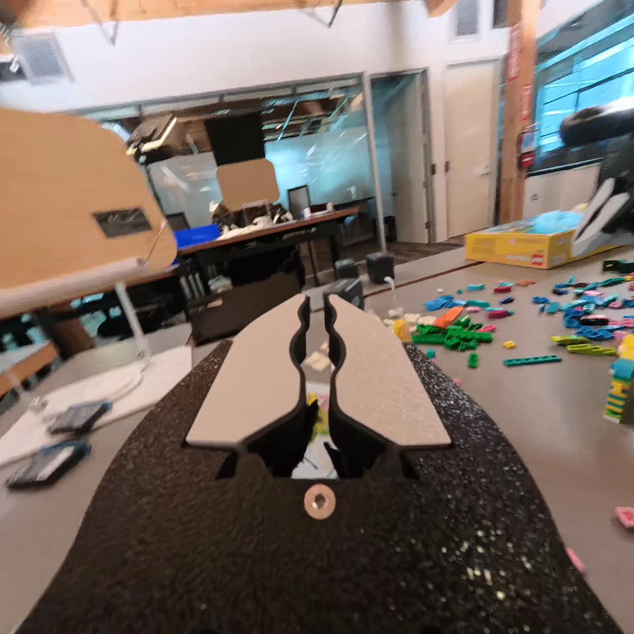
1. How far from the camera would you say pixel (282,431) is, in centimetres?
Roughly 6.8 centimetres.
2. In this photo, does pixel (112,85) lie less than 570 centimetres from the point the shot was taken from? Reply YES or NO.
YES.
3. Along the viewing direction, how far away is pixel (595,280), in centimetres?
Roughly 40.1 centimetres.
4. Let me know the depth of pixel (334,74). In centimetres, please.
Roughly 337.8 centimetres.
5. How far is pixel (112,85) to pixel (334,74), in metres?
Roughly 2.542 metres.
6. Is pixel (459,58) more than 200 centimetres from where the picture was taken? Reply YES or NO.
YES.
